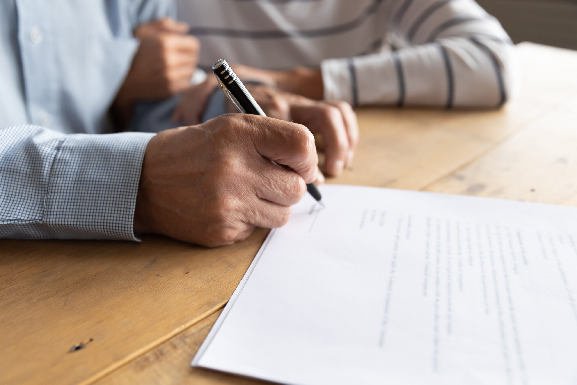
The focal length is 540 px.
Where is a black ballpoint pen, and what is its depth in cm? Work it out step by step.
Position in the image: (246, 102)
Endpoints: (216, 62), (323, 205)
Size in the image = sqrt((323 - 216)**2 + (205 - 62)**2) = 179 px
Actual size ~ 11.5 cm
Distance from the camera = focal length * actual size / size in the image = 540 * 11.5 / 179 = 34.7 cm
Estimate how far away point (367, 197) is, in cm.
39.3
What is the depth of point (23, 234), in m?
0.349
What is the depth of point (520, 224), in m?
0.352
